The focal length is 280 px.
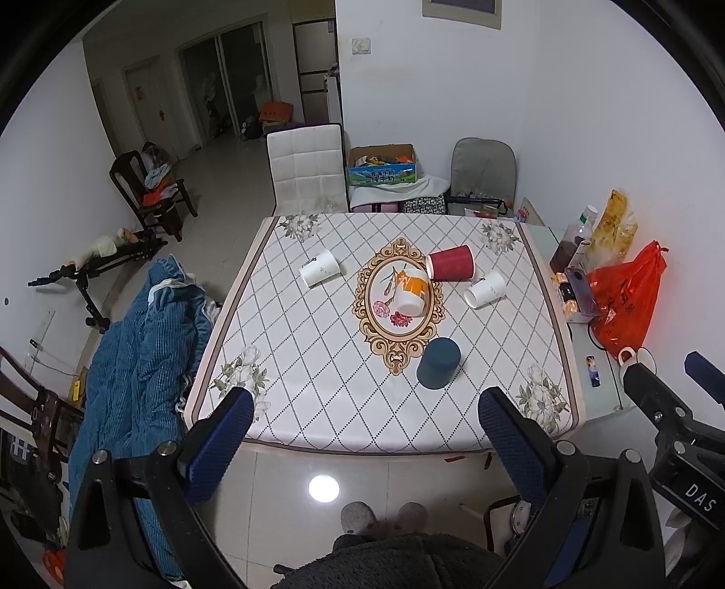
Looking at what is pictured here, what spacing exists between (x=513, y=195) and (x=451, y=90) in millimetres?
683

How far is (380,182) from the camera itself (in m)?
1.28

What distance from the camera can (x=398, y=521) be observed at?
94.7 centimetres

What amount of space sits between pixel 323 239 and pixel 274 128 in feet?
11.87

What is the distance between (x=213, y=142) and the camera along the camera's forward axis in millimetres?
3703

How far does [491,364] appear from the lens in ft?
1.79

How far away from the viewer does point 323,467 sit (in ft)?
3.64

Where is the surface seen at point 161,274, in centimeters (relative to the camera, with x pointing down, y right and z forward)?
(-15.1, -91.9, 101.0)

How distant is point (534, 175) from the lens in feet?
3.64

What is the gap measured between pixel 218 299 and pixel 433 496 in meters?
1.66

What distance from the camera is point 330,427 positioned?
484 mm

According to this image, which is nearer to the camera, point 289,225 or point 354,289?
point 354,289

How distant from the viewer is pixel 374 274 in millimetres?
706

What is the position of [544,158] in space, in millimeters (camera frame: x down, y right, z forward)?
(-714, 859, 977)

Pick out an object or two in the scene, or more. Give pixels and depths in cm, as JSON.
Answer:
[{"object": "orange-and-white cup", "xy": [409, 295], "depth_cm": 58.4}, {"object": "white chair", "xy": [306, 170], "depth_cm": 132.4}, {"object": "red cup", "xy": [451, 263], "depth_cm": 63.2}, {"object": "dark teal cup", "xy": [438, 363], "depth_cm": 45.1}, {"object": "patterned table", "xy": [317, 354], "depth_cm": 57.9}]

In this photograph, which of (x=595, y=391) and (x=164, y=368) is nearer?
(x=595, y=391)

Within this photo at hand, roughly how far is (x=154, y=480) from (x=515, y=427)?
114 millimetres
